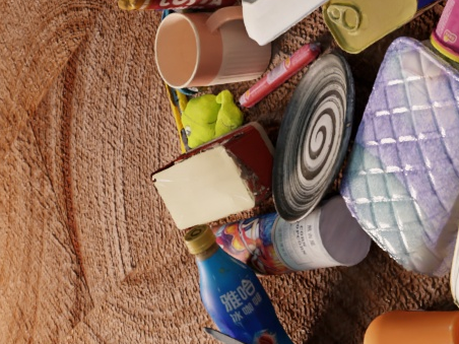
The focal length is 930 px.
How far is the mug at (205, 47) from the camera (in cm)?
103.4
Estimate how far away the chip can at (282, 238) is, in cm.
100.8
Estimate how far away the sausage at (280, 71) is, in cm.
103.1
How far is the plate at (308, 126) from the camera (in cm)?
94.9
